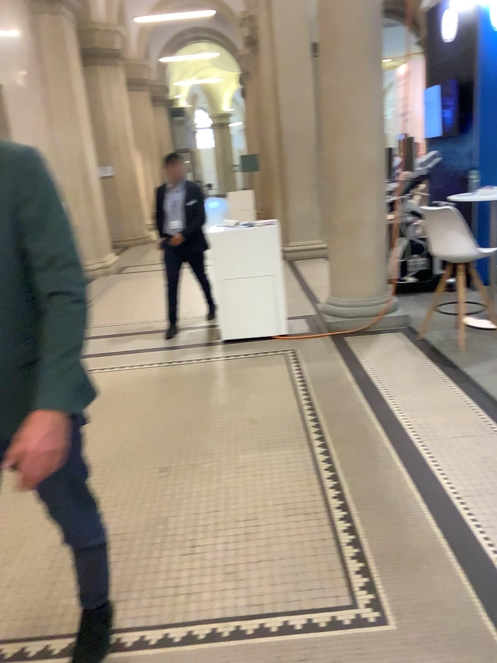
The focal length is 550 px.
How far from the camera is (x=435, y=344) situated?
14.2 feet

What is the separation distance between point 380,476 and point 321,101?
3.24 metres

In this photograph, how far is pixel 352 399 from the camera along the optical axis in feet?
11.5

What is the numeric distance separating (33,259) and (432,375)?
10.0 ft

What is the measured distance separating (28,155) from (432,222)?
3472 mm

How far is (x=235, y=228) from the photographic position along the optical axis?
4.70 metres

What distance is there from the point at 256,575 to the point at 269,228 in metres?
3.19

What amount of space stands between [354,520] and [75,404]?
58.7 inches

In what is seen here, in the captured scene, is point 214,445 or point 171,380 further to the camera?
point 171,380

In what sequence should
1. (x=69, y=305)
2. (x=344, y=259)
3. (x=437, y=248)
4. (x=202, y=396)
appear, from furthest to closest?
1. (x=344, y=259)
2. (x=437, y=248)
3. (x=202, y=396)
4. (x=69, y=305)

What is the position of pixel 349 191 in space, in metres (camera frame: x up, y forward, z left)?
(1.16, 4.64, -0.84)

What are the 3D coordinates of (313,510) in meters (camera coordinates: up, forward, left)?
(-0.79, 2.42, -0.28)

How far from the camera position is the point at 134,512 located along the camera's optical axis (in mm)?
2518

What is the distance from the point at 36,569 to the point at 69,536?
772 millimetres

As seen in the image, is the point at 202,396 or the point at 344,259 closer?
the point at 202,396

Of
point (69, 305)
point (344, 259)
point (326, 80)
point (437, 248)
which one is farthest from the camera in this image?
point (344, 259)

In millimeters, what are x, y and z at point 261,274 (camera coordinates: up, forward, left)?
(474, 4750, -103)

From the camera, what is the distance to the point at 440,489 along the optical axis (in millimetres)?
2465

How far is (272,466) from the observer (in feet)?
9.24

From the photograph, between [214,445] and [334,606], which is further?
[214,445]

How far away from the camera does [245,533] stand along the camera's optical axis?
2.31m

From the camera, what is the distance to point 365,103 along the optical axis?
4.47 m

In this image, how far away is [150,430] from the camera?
3340 mm
